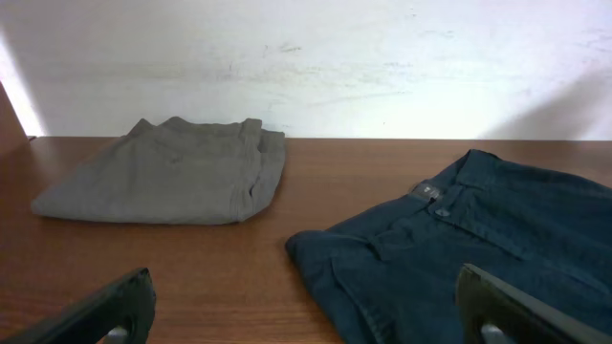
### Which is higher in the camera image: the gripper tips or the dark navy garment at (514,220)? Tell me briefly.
The dark navy garment at (514,220) is higher in the camera image.

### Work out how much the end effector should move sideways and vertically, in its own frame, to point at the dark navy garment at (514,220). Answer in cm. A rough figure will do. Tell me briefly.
You'd move 26 cm to the right and 15 cm down.

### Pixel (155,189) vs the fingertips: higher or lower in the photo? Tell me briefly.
Pixel (155,189) is higher in the photo.

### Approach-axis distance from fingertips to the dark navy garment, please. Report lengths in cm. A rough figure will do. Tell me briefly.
Approx. 25 cm.

